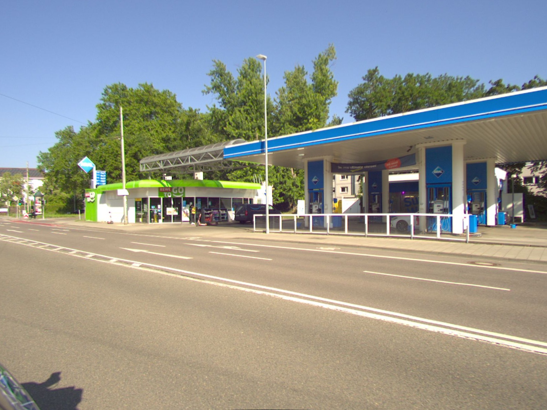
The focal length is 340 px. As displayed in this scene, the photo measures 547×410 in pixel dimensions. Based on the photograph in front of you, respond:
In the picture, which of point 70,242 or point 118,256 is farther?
point 70,242

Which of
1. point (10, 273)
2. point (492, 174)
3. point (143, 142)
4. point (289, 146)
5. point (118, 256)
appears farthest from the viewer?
point (143, 142)

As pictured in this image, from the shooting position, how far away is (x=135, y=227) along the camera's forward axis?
98.1ft

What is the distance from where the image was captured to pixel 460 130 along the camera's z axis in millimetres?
15386

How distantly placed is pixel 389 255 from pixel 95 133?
6338 centimetres

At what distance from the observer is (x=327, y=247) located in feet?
44.4

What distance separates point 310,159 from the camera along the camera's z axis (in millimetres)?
22941

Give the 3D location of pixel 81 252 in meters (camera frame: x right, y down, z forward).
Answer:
(-6.66, 1.60, 11.80)

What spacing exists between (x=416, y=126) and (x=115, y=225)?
1096 inches

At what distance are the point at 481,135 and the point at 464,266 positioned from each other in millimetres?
10379

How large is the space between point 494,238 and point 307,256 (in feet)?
31.7

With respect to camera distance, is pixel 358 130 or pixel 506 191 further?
pixel 506 191

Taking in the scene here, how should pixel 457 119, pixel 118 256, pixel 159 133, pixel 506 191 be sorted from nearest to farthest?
pixel 118 256, pixel 457 119, pixel 506 191, pixel 159 133

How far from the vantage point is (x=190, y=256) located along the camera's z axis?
35.3ft

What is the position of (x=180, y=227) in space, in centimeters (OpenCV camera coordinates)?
(-764, 181, 2795)

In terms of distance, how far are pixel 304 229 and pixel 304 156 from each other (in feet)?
15.4

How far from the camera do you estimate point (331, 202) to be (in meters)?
22.1

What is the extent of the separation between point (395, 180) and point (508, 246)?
22222mm

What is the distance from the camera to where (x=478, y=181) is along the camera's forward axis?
24296 millimetres

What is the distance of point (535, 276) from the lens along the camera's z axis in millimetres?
7521

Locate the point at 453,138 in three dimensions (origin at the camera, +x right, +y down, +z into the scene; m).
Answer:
(8.92, -3.23, 17.00)

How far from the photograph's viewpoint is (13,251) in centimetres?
1203

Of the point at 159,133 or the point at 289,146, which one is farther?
the point at 159,133
